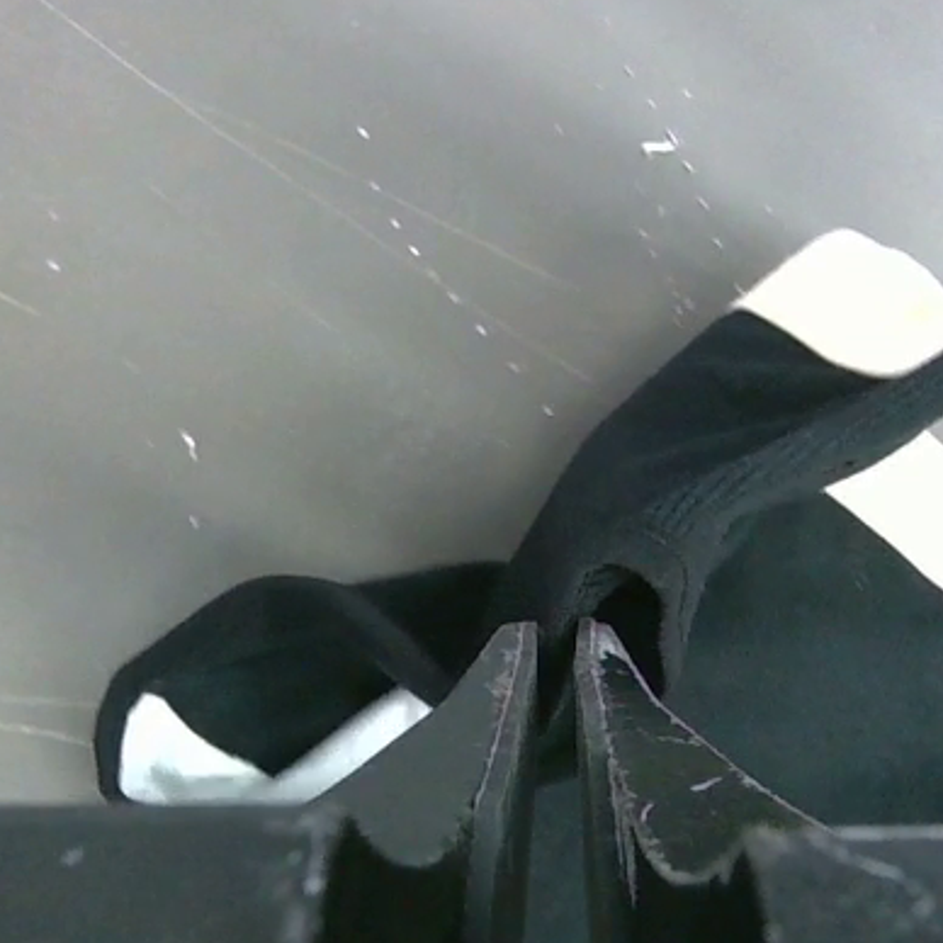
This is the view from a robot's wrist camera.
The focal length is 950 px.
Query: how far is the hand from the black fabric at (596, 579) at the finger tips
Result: About 1.4 cm.
